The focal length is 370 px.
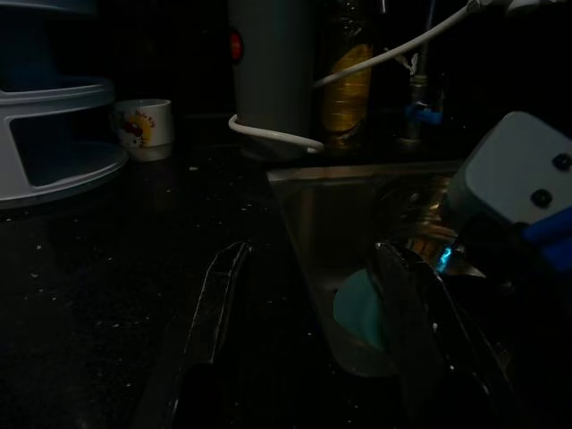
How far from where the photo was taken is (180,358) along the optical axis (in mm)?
66

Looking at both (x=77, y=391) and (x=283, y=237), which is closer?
(x=77, y=391)

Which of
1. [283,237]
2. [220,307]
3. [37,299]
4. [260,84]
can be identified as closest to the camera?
[220,307]

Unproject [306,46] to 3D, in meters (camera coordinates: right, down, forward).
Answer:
(0.022, -0.207, 0.460)

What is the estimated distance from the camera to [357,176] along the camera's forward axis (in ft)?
1.78

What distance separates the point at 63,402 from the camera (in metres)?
0.17

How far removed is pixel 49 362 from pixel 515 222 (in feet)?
0.75

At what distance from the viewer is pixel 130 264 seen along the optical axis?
280 mm

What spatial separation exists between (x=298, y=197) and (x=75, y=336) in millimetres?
325

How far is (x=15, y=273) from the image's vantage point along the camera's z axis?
0.887 feet

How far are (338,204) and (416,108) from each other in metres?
0.20

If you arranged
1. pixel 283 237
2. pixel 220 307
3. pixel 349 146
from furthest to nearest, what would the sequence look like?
pixel 349 146
pixel 283 237
pixel 220 307

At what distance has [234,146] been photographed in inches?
22.75

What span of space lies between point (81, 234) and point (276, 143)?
26.1cm

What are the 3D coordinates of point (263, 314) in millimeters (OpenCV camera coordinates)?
(-16, 66, 231)

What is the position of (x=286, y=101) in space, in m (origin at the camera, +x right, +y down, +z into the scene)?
(-0.003, -0.143, 0.480)

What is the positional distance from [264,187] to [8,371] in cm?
29.1

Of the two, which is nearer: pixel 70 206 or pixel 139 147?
pixel 70 206

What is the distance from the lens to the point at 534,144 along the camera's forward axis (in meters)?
0.13

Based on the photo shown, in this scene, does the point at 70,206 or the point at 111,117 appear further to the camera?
the point at 111,117

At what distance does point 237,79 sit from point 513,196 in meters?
0.43

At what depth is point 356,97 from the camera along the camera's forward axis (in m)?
0.56

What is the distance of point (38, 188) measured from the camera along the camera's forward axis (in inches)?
14.90
